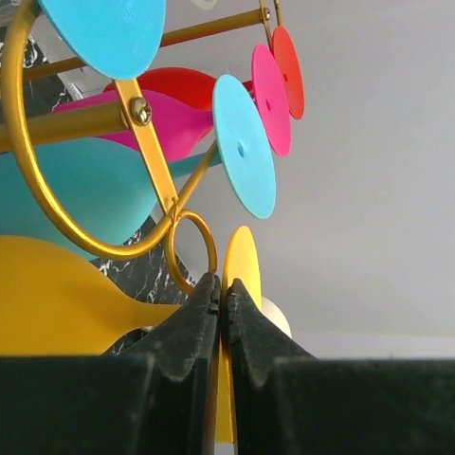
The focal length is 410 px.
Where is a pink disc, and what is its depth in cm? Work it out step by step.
Pixel: (270, 99)
Edge pixels: (259, 44), (283, 156)
Span in pixels = sqrt((283 - 259)^2 + (156 - 44)^2) = 115 px
Real span: about 7.3 cm
Depth = focal length * real span / span in pixels = 410 * 7.3 / 115 = 26.0 cm
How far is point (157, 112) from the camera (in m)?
0.287
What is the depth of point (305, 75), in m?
0.538
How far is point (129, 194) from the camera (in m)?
0.241
